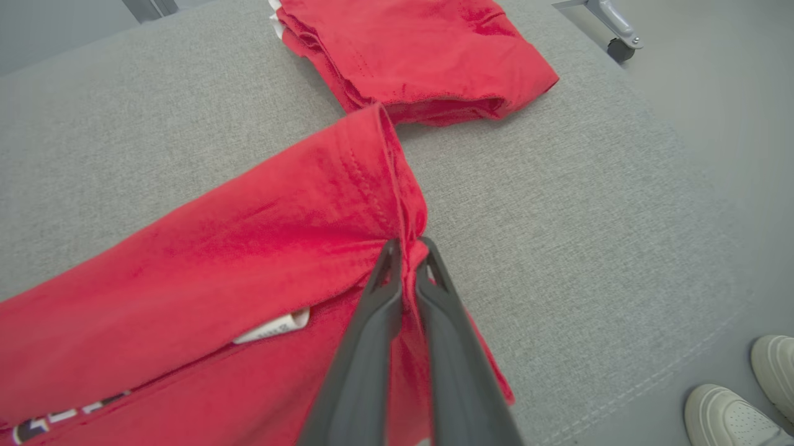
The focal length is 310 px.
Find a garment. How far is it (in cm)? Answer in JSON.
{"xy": [434, 57], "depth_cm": 19.8}
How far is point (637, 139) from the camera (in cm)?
21.1
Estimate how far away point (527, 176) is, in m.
0.202
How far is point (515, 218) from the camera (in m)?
0.190
